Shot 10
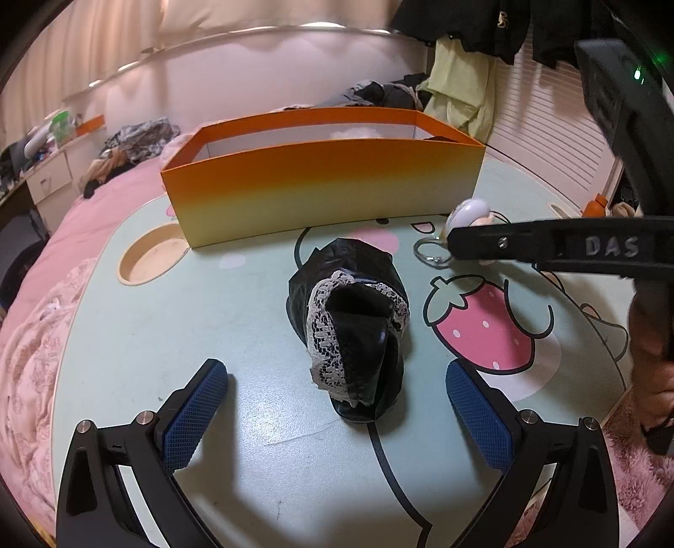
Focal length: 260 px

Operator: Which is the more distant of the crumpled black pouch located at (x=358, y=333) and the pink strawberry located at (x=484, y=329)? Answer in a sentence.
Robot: That's the pink strawberry.
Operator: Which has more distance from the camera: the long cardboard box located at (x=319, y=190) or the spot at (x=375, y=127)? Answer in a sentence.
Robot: The spot at (x=375, y=127) is further.
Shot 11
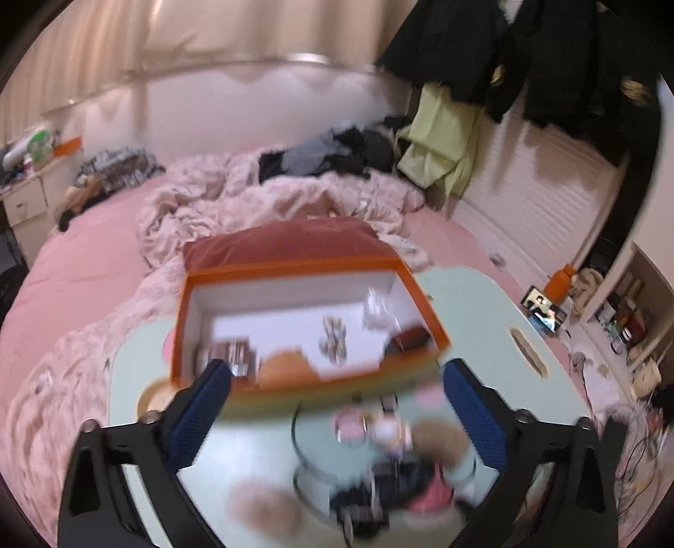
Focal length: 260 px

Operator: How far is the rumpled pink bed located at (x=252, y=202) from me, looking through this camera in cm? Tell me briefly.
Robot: Close to 58.4cm.
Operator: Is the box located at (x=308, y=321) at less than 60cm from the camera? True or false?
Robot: true
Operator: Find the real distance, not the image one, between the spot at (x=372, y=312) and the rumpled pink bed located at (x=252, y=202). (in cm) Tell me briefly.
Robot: Approximately 43.7cm.
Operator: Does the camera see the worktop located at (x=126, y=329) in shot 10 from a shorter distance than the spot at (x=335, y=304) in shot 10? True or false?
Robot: false
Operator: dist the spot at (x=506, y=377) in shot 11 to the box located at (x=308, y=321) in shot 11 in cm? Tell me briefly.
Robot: Looks like 25.9cm.
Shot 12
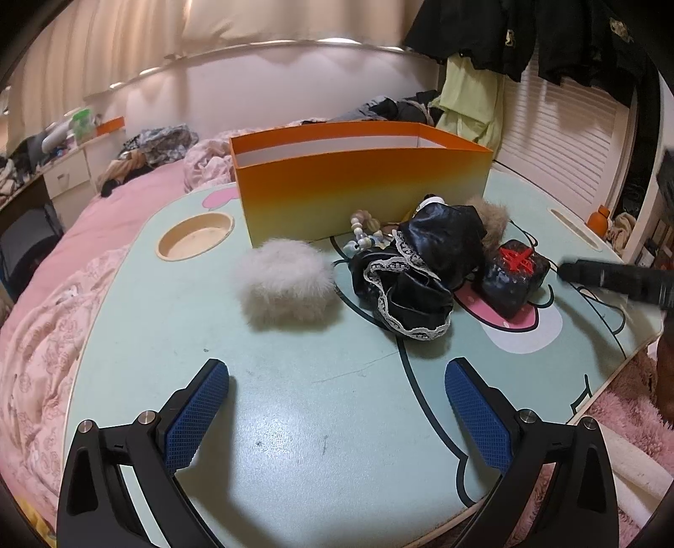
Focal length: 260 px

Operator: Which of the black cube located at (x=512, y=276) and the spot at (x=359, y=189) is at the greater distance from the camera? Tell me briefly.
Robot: The spot at (x=359, y=189).
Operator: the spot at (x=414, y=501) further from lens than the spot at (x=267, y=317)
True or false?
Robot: false
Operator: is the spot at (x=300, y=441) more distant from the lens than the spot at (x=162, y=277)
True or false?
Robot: false
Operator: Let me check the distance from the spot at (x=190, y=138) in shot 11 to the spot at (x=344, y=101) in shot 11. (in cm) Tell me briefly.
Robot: Best guess: 80.3cm.
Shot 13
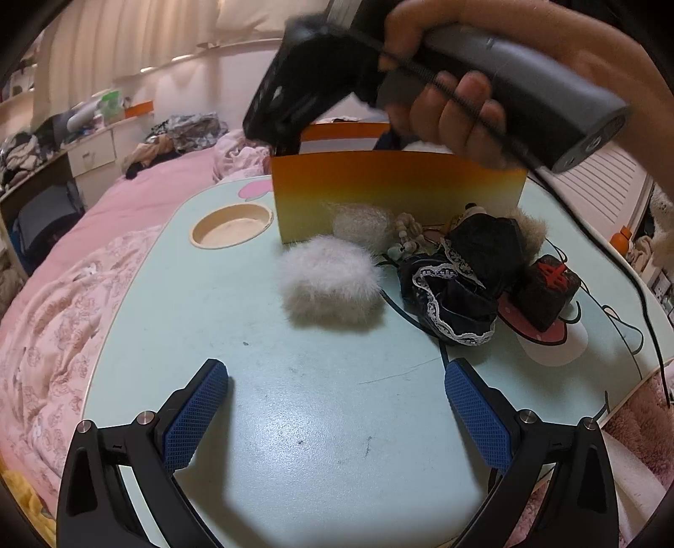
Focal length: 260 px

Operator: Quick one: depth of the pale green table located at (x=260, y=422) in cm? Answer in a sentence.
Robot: The camera is 9.7cm from the pale green table located at (x=260, y=422).
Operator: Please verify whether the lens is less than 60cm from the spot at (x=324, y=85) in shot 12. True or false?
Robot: false
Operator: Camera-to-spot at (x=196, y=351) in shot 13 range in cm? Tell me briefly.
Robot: 12.1cm from the camera.
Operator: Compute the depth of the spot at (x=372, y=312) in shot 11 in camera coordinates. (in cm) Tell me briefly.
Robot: Close to 30.8cm.
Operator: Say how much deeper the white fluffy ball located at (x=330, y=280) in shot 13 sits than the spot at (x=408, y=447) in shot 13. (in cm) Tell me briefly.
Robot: Approximately 3.2cm.
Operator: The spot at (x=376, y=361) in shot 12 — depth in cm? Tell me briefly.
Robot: 12.1cm or so.
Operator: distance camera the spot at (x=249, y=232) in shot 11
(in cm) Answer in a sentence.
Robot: Its depth is about 40.1cm.
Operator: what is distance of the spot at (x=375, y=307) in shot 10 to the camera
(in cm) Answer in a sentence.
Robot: That's 9.0cm.
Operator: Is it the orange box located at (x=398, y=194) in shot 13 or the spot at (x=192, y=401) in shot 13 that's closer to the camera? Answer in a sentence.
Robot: The spot at (x=192, y=401) in shot 13 is closer.
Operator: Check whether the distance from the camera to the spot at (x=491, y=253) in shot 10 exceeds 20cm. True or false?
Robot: false
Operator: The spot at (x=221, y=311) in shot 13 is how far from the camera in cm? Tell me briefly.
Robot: Depth: 14.2cm.
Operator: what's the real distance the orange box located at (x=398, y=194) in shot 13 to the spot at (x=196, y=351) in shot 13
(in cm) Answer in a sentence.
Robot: It's about 16.6cm.
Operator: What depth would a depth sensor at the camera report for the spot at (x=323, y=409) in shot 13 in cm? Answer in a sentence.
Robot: I'd say 10.2cm.
